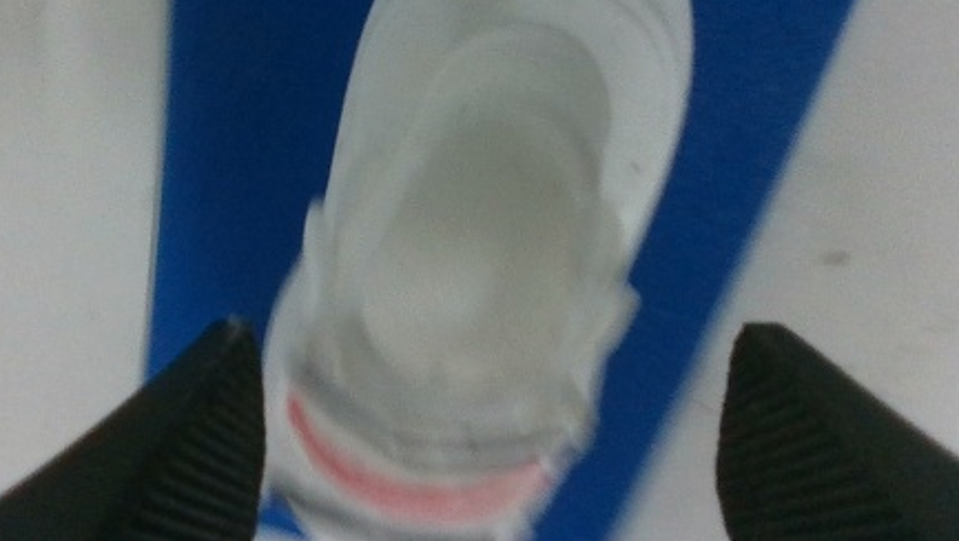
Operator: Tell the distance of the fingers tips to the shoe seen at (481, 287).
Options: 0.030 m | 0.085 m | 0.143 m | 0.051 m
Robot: 0.051 m
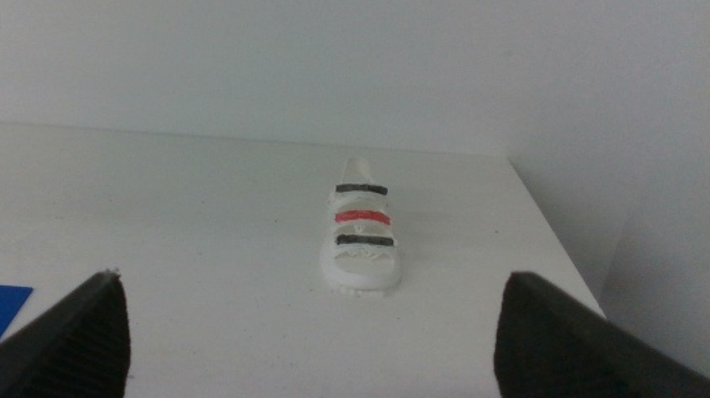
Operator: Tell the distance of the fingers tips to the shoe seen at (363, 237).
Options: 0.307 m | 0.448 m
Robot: 0.307 m
